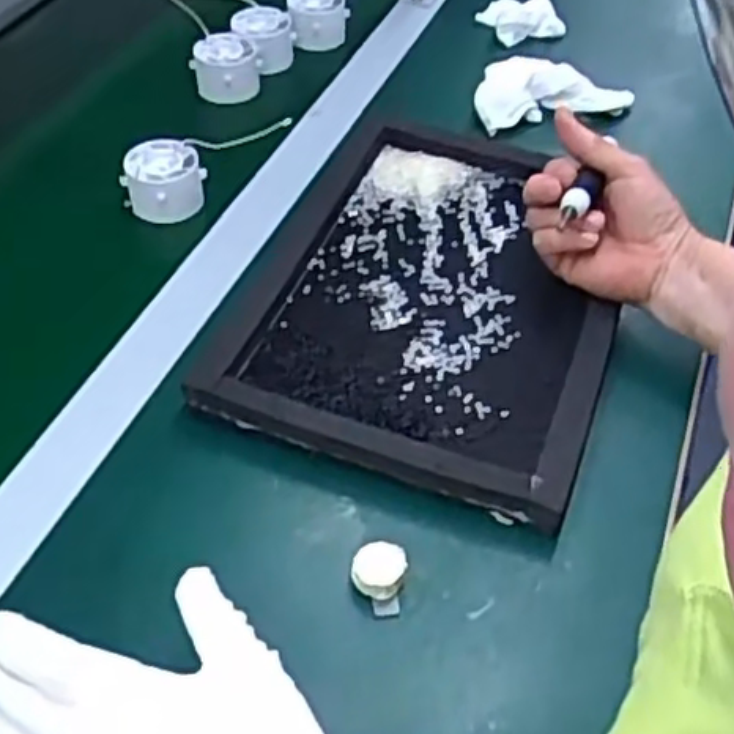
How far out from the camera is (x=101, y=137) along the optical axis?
2.702 feet

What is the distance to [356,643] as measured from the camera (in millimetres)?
473

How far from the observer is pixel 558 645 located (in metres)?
0.47

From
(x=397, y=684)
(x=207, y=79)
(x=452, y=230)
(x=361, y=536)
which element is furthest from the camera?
(x=207, y=79)

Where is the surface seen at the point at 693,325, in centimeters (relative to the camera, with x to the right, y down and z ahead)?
(19.9, -2.5, 57.8)

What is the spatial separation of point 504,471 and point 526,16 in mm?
554

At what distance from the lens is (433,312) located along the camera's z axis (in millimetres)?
612

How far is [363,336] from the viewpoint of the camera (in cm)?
59.5

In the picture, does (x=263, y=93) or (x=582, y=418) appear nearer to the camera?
(x=582, y=418)

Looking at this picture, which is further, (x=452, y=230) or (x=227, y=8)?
(x=227, y=8)

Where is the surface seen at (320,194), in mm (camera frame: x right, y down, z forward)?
(-33, -125, 697)

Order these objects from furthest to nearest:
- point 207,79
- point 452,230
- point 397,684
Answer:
point 207,79 > point 452,230 > point 397,684

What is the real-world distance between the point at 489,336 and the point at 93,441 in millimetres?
240

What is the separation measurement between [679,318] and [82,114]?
532 mm

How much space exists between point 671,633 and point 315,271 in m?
0.38

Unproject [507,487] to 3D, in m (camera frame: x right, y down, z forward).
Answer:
(0.074, 0.063, 0.506)

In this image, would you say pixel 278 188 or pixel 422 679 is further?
pixel 278 188

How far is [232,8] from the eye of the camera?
2.789ft

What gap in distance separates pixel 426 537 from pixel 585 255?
210 millimetres

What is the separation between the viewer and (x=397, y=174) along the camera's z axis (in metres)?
0.71

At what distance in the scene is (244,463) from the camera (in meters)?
0.54

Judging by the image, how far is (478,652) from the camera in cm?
47.1

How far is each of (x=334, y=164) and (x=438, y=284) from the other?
0.508ft
